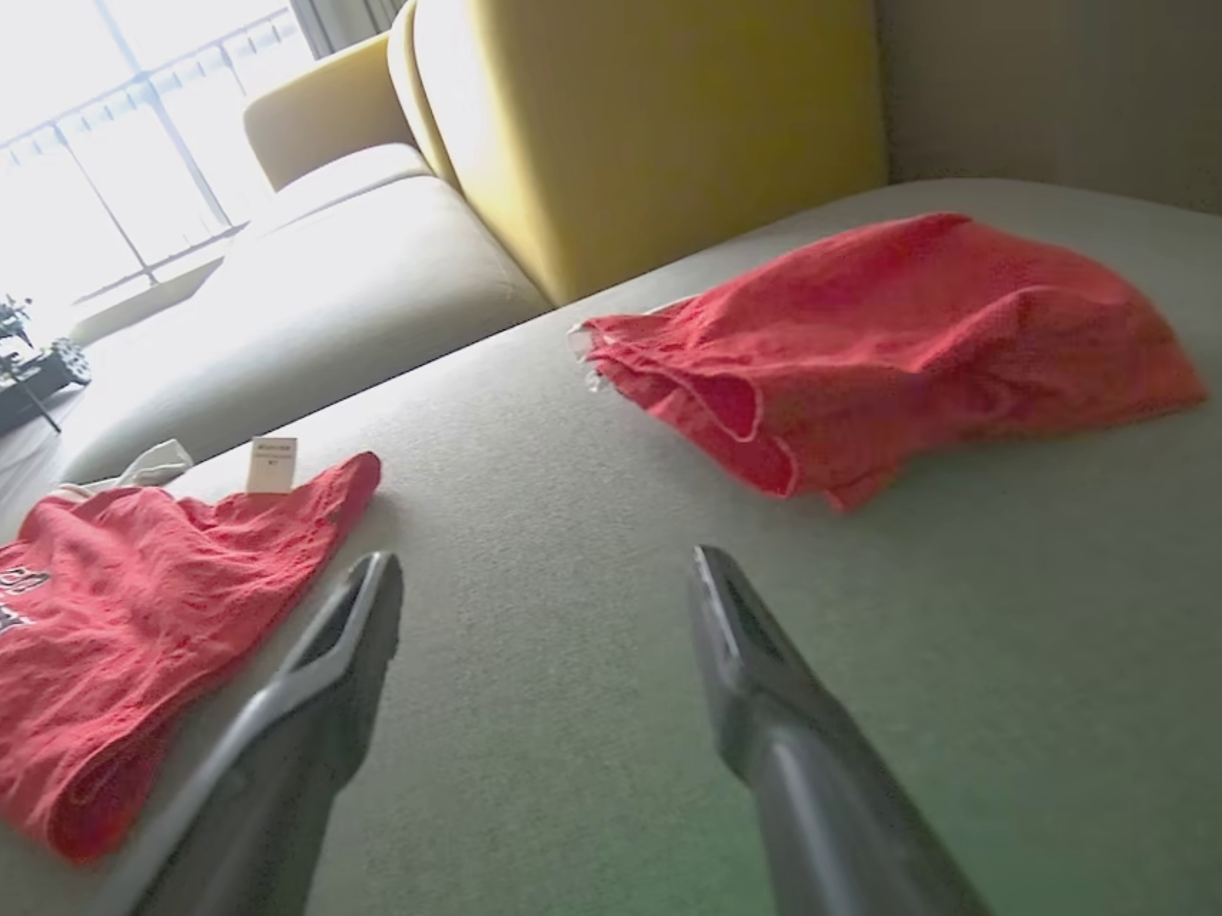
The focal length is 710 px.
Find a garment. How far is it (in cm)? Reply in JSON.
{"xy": [883, 308], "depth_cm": 26.0}
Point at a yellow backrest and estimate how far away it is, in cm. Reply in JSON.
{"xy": [648, 83], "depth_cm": 54.1}
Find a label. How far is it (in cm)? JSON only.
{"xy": [279, 463], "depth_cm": 36.9}
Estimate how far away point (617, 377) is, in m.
0.289
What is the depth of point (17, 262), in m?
3.004
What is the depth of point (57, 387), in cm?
243.1
